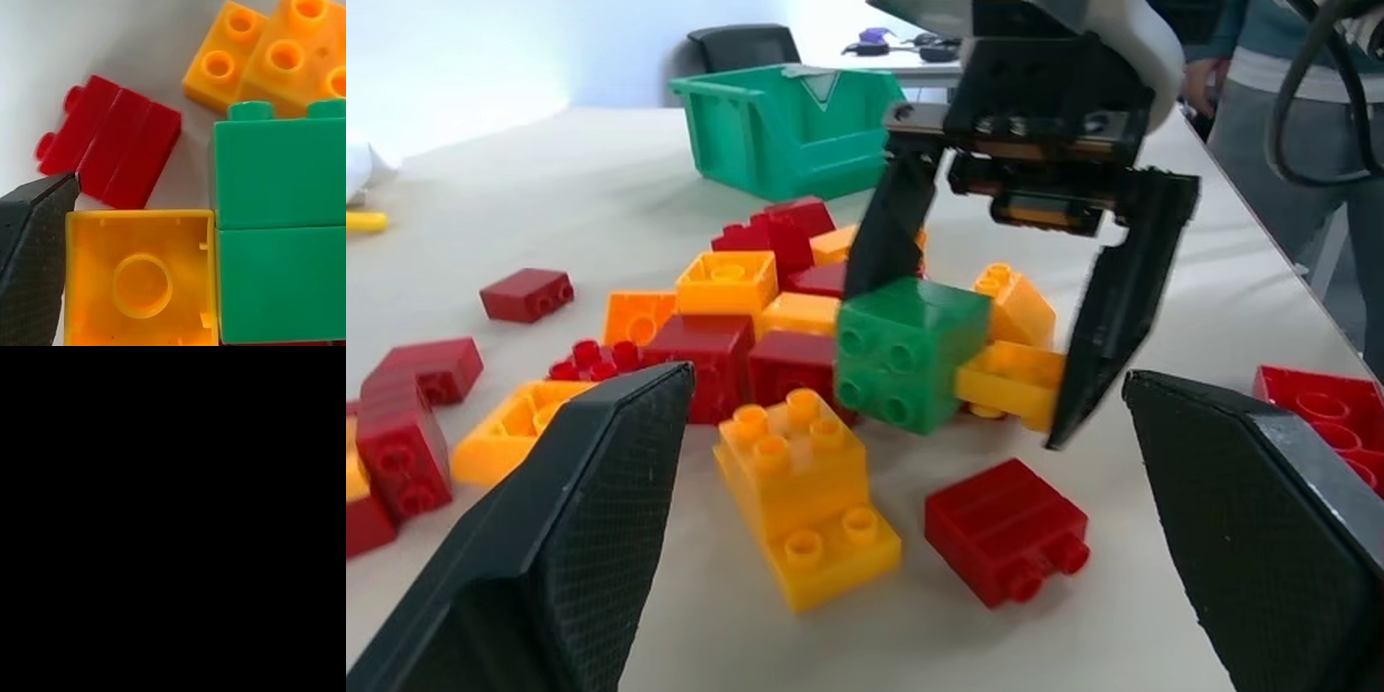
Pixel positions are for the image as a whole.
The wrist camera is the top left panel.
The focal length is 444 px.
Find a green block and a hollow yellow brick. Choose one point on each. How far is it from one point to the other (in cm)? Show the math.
Green block: pixel (305, 236), depth ≈ 8.1 cm
Hollow yellow brick: pixel (137, 287), depth ≈ 8.7 cm
Gap in the image plane ≈ 3.3 cm
Depth gap = 8.7 - 8.1 = 0.6 cm
Straight-line distance = √(gap in the image plane² + depth gap²) = √(3.3² + 0.6²) = 3.4 cm
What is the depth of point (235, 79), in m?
0.127
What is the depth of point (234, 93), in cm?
12.6
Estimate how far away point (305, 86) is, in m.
0.114
